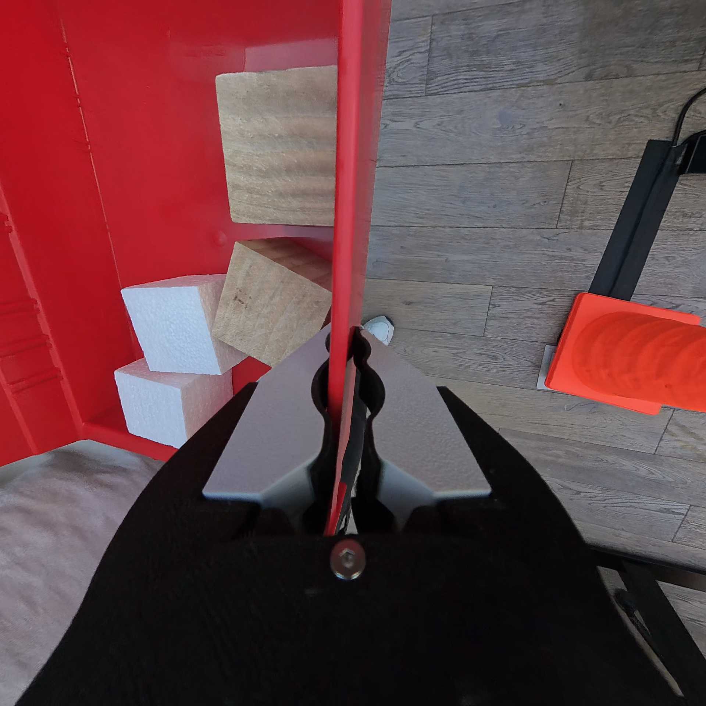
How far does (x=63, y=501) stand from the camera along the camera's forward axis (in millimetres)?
198

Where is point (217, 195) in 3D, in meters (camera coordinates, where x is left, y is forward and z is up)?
(0.079, 0.171, 0.091)

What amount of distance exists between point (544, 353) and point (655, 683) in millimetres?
1069

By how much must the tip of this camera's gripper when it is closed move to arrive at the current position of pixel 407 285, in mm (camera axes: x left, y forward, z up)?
(-185, 841, 213)

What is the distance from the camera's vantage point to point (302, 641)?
41 mm

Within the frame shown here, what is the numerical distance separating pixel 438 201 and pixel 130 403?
0.942 m

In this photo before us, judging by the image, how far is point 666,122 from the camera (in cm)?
70.5

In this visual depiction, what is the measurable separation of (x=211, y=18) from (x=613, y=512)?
153.0cm

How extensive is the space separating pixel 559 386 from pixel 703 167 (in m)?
0.602

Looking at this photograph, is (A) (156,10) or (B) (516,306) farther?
(B) (516,306)

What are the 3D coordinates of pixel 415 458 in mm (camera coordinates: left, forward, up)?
(-15, 72, -26)

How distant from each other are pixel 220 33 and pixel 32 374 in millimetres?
219

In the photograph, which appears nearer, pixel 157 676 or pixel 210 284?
pixel 157 676

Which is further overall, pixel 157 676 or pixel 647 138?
pixel 647 138

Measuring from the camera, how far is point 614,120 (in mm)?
729

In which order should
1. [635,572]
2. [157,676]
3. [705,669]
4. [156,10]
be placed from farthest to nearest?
[635,572]
[705,669]
[156,10]
[157,676]

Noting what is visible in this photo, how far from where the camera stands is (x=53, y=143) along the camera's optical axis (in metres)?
0.171

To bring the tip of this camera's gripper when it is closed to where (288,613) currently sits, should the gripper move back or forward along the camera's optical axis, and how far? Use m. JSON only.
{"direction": "back", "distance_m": 0.109}

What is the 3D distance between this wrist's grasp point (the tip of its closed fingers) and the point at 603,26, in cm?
107.9

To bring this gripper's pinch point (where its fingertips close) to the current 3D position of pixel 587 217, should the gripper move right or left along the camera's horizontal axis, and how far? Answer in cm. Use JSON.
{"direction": "right", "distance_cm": 63.8}

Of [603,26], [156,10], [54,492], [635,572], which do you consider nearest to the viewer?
[156,10]

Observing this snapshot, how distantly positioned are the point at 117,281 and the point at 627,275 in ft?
3.689

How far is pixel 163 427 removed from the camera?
19.0 centimetres

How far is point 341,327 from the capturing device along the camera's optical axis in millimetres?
93

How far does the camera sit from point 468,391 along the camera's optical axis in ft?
3.461

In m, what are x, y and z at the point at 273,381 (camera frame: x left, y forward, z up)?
(0.026, 0.097, -0.009)

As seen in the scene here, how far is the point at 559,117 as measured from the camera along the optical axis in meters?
0.754
